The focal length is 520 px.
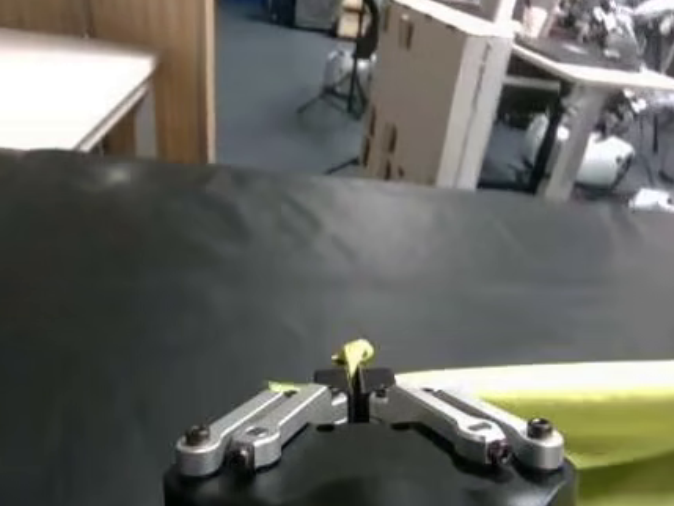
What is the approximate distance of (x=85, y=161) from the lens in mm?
545

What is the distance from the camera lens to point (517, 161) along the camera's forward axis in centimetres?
303.8

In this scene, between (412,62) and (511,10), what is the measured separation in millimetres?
586

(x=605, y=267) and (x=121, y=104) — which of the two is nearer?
(x=605, y=267)

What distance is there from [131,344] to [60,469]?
9.2cm

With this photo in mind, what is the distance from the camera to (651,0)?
234.2 cm

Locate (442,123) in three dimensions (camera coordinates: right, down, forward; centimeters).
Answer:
(24.7, -30.4, 122.4)

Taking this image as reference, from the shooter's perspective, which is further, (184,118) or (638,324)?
(184,118)

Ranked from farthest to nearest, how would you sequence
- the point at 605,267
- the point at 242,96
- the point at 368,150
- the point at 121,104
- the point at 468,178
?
the point at 242,96 → the point at 368,150 → the point at 468,178 → the point at 121,104 → the point at 605,267

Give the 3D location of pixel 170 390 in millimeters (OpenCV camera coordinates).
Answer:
(-98, 81, 303)

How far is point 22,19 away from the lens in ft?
3.860

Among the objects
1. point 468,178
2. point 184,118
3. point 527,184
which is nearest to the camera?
point 184,118

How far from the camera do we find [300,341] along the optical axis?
35.4 cm

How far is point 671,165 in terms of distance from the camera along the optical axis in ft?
10.948

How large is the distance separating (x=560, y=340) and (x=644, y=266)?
0.610ft

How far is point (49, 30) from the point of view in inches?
47.10

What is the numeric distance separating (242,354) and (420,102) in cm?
114.6

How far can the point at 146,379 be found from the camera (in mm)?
307

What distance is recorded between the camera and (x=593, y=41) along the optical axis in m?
2.431

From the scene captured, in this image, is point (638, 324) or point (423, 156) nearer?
point (638, 324)

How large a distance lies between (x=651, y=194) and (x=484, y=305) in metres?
2.080

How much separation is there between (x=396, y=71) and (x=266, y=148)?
1333 millimetres

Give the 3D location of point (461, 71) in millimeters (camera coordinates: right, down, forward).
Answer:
(269, -393, 1128)
